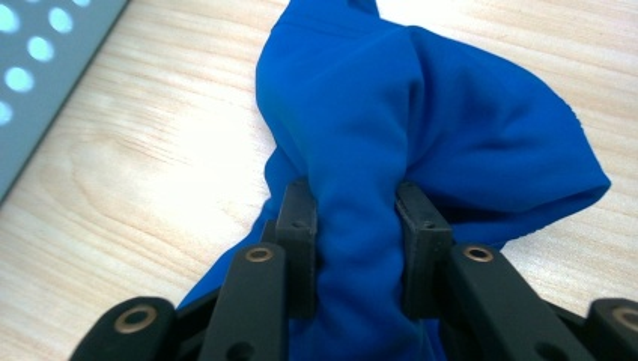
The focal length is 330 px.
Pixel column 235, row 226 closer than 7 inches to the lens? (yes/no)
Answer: Yes.
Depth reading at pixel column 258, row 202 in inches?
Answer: About 5.0 inches.
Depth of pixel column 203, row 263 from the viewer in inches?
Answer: About 4.8 inches.
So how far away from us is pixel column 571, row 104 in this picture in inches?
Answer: About 5.2 inches.
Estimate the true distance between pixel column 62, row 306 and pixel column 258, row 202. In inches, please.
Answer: About 3.2 inches.
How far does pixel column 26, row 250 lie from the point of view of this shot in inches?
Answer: About 5.0 inches.
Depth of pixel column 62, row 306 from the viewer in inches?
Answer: About 4.7 inches.
